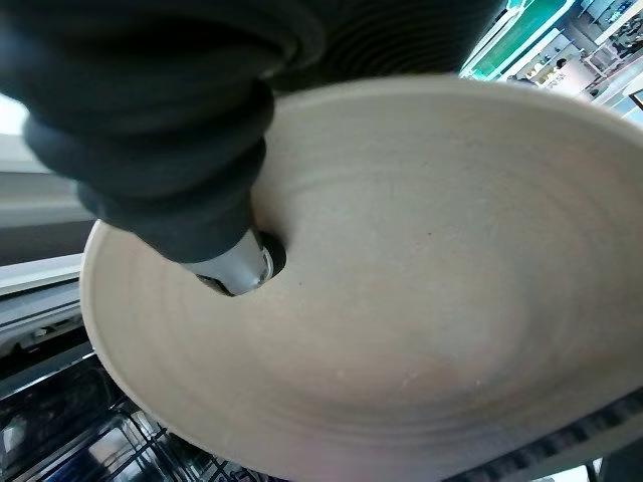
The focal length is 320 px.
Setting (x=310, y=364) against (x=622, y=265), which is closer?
(x=622, y=265)

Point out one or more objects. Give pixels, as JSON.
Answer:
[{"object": "beige plate", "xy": [421, 280]}]

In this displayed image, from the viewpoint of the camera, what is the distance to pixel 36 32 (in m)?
0.038

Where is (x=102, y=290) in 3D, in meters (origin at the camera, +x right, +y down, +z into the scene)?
(-0.067, 0.011, 0.104)

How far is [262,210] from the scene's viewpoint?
0.108m

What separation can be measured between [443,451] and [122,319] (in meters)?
0.146

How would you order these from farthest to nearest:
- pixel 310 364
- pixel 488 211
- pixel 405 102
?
1. pixel 310 364
2. pixel 488 211
3. pixel 405 102

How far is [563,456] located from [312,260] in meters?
0.116

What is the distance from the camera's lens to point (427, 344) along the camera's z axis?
0.140m

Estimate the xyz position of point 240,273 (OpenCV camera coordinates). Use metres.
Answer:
(-0.019, 0.005, 0.092)

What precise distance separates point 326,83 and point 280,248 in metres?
0.061

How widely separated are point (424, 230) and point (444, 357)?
0.209 feet

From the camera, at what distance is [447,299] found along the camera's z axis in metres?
0.128

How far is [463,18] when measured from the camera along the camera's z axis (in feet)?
0.208

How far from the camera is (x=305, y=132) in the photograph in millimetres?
82

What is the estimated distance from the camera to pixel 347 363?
15.2 cm

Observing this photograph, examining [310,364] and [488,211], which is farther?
[310,364]

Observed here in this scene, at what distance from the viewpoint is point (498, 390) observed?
0.133m
